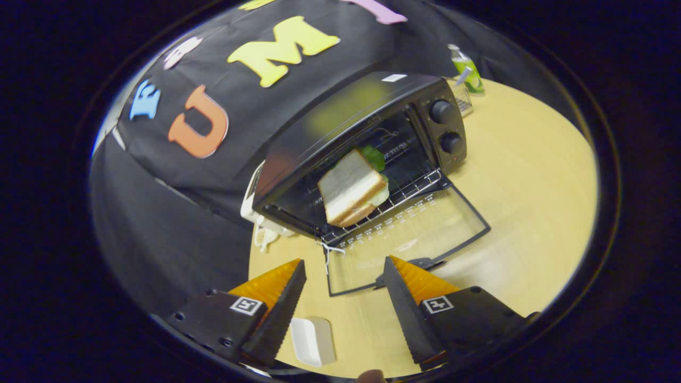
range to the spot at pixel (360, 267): 28.2 centimeters
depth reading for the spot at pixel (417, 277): 9.5 centimeters
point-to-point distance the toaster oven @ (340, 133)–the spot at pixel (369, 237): 22.0 centimeters
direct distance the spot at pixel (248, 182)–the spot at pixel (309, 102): 44.2 centimeters
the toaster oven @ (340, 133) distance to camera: 18.5 centimeters
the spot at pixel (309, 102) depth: 51.1 centimeters
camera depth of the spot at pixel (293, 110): 51.7 centimeters
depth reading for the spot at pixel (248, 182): 64.7 centimeters
